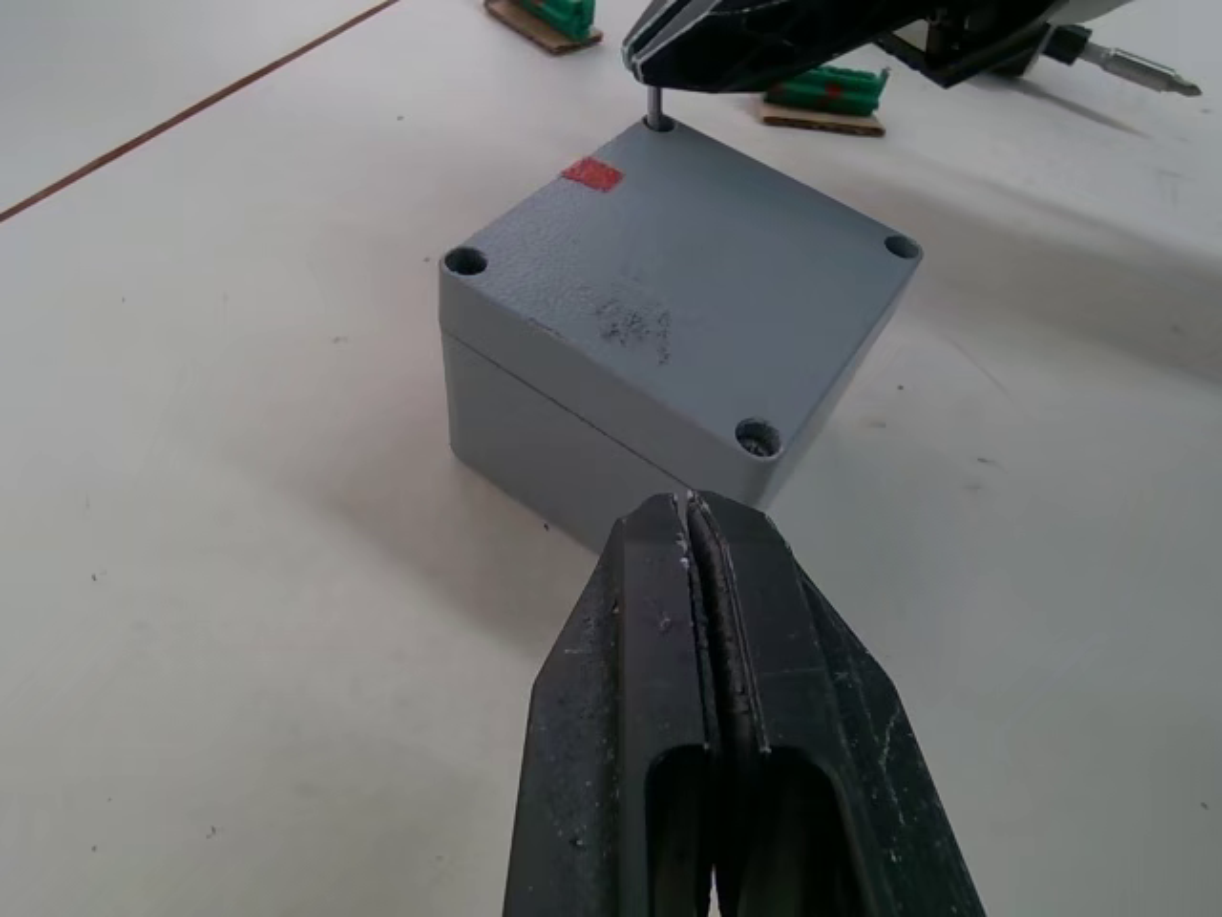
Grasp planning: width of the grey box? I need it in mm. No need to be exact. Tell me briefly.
It measures about 73 millimeters.
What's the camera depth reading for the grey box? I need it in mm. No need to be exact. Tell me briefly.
About 135 millimeters from the camera.
